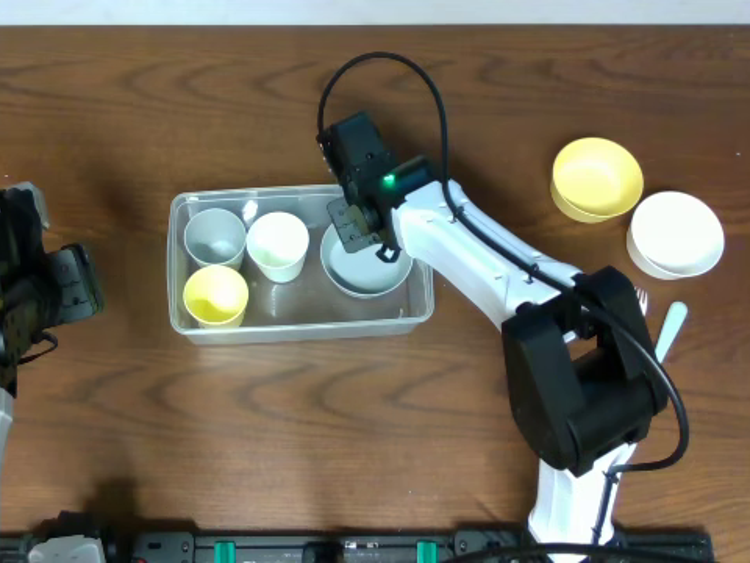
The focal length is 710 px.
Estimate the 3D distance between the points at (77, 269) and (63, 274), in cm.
1.3
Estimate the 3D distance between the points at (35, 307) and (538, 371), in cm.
38.4
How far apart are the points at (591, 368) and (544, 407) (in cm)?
5.6
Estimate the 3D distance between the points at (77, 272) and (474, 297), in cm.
34.2
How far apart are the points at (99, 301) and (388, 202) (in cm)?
27.8
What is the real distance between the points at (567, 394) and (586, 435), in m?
0.035
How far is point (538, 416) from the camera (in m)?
0.509
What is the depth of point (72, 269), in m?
0.631
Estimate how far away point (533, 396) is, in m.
0.500
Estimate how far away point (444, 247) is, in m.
0.587
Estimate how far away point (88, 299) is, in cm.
63.6
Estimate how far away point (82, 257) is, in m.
0.656
